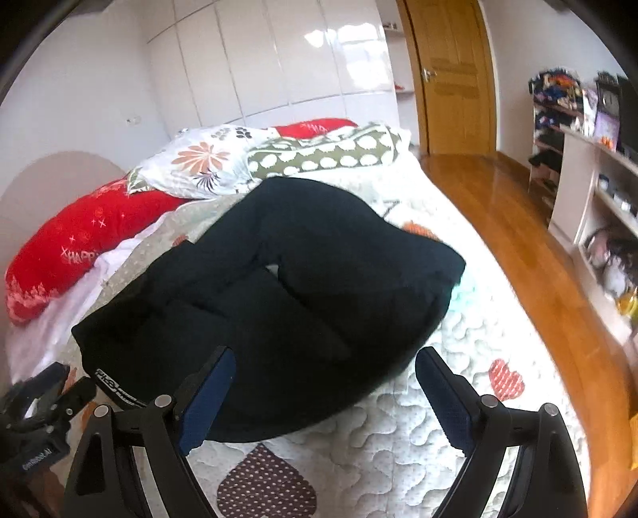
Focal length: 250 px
How long would a straight line from the surface at x=242, y=417 to the surface at x=318, y=446 be? A rough figure will do. -> 6 cm
From the camera's viewpoint, is the surface at x=143, y=280 closer in than the surface at x=503, y=223? True or false? -> True
Could you estimate how far the surface at x=242, y=417 is from the camera? A rough figure will do. -> 17 cm
How far does the surface at x=503, y=223 sit from the surface at x=143, y=280? A rough figure will do. -> 167 cm
At what distance from the camera does the surface at x=372, y=470 appear? A rough figure will do. -> 13 cm
At what distance from the camera does the surface at x=275, y=273 appear? A rough figure will do. -> 27 cm
